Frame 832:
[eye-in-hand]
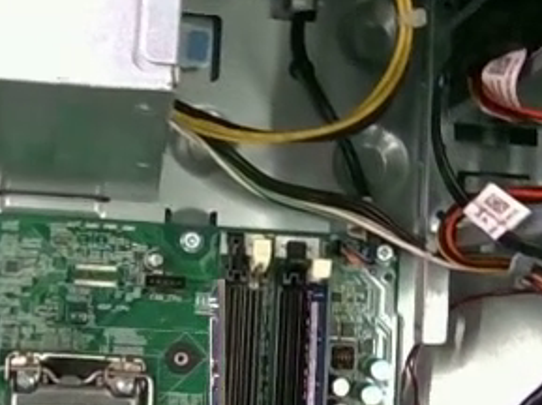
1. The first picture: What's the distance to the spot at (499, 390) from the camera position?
about 31 centimeters
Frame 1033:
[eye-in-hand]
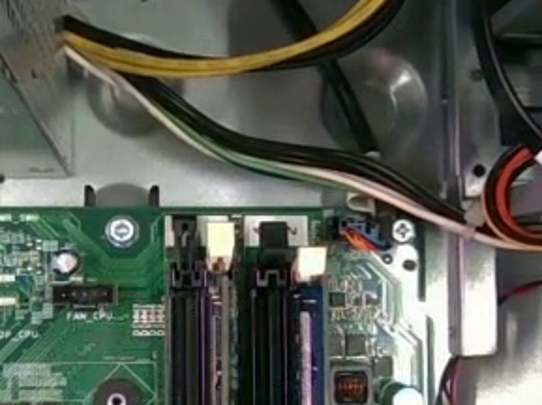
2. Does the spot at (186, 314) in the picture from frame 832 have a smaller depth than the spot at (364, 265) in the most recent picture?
no
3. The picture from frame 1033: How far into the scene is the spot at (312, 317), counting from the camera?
about 18 centimeters
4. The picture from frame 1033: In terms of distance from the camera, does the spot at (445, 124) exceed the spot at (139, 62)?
yes
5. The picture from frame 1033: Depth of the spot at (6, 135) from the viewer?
about 14 centimeters
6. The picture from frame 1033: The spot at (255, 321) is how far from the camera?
about 18 centimeters
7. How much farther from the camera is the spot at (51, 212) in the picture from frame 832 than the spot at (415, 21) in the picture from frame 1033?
5 centimeters
